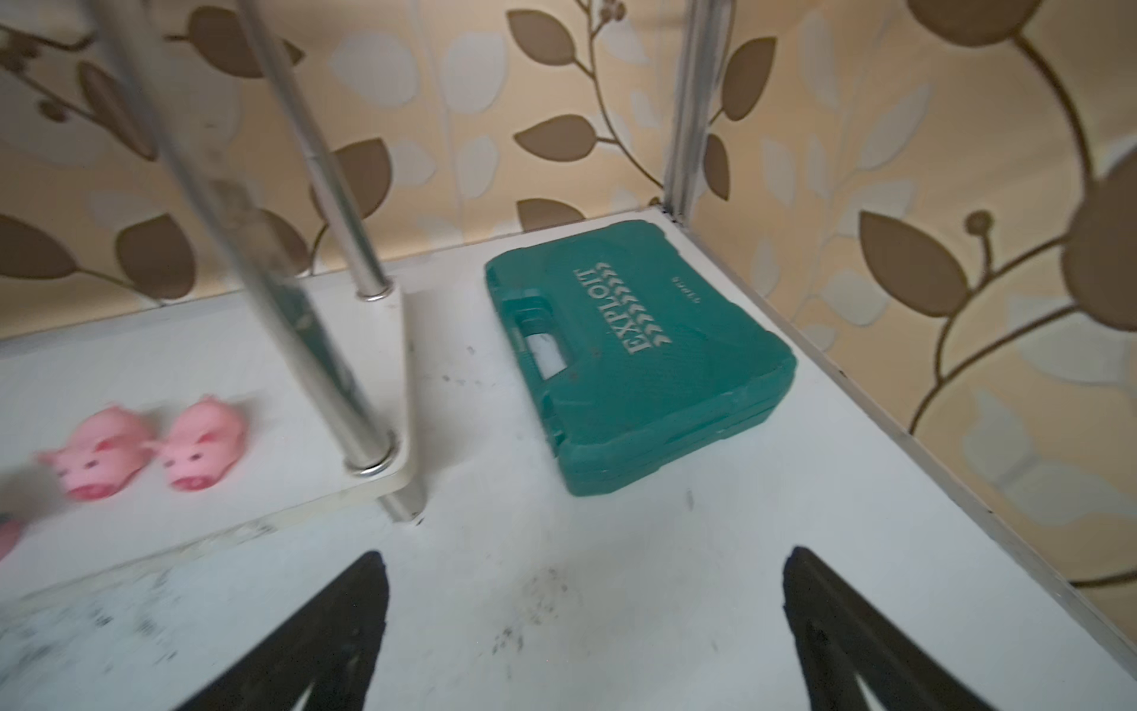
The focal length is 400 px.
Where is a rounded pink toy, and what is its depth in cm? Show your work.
Pixel: (203, 448)
Edge pixels: (177, 419), (227, 471)
Span in pixels = sqrt((227 - 177)**2 + (471 - 419)**2) = 72 px
Real span ~ 4.6 cm
Distance from the camera = focal length * real span / span in pixels = 400 * 4.6 / 72 = 25.6 cm
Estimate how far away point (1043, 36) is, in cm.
24.0
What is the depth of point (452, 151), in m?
0.48
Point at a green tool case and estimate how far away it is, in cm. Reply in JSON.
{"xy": [677, 374], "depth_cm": 28.8}
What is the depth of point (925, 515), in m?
0.27
